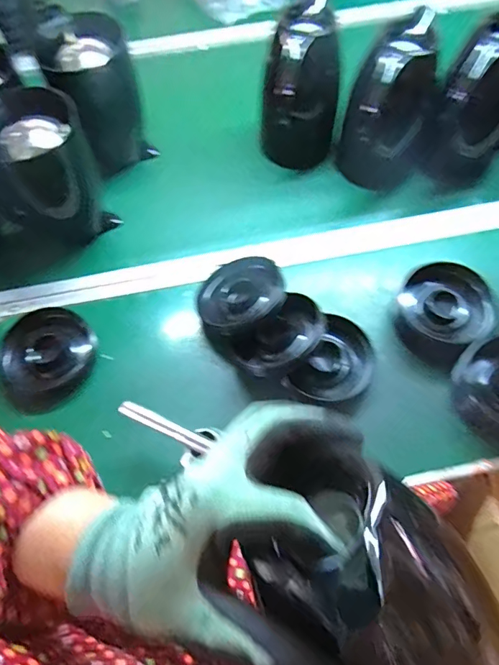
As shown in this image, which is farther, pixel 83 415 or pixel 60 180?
pixel 60 180

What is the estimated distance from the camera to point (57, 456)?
28.1 centimetres

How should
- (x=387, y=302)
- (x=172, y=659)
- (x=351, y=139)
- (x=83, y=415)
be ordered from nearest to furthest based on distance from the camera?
(x=172, y=659)
(x=83, y=415)
(x=387, y=302)
(x=351, y=139)

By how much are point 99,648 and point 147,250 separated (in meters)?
0.51

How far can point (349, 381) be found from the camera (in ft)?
1.90

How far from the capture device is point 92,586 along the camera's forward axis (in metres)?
0.22

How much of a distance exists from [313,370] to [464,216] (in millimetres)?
348

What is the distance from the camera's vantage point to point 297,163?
30.41 inches

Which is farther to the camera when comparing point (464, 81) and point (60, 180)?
point (60, 180)

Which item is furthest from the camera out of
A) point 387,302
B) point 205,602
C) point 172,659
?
point 387,302

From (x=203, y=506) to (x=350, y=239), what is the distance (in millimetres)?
566

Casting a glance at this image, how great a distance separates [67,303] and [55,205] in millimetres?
166

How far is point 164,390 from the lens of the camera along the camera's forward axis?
23.42 inches

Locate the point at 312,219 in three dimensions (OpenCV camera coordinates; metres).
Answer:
(0.099, -0.177, 0.719)

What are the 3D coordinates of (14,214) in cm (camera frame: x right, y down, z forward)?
(-35.6, -17.8, 68.8)

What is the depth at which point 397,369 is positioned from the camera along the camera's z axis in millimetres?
600

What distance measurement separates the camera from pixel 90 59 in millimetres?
661

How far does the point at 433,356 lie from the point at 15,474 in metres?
0.52

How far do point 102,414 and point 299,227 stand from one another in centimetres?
40.3

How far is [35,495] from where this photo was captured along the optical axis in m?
0.25

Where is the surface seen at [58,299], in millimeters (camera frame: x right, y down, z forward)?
(-276, -47, 652)

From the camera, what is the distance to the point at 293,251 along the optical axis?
694 millimetres
